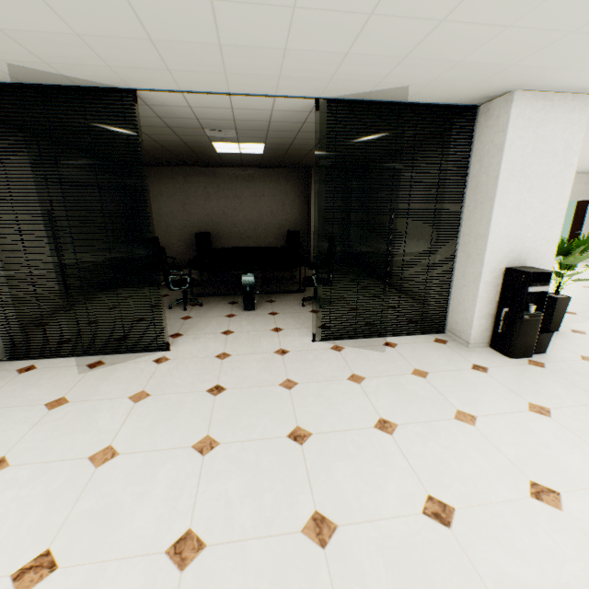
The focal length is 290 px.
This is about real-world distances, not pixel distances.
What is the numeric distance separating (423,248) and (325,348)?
307cm

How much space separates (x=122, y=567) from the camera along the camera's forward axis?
1.54 metres

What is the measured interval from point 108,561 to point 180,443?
829 mm

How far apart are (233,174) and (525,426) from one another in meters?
8.76

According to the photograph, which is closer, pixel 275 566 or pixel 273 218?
pixel 275 566

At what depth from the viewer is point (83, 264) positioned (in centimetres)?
627

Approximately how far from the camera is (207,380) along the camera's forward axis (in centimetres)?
322

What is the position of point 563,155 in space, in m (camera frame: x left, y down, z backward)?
(-3.11, -1.61, -3.40)

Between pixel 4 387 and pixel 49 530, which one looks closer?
pixel 49 530

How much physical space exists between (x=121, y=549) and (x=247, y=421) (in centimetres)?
114

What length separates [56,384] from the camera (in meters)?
3.16

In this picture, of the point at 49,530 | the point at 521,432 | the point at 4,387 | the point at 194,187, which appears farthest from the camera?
the point at 194,187

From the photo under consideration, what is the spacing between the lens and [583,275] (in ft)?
27.0

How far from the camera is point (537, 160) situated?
338 centimetres

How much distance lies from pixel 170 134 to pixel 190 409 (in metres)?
4.48

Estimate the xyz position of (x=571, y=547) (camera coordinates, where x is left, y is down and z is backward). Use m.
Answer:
(-1.53, 1.39, -1.62)

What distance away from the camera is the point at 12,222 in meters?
4.46

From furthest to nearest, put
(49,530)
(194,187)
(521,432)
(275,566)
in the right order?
(194,187), (521,432), (49,530), (275,566)

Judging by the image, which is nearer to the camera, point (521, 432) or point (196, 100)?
point (521, 432)

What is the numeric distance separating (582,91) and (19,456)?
6.27 meters

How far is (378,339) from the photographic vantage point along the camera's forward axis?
423 cm

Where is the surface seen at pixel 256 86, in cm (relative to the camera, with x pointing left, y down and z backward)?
(39, -213, -300)

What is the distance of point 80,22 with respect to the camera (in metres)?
1.98
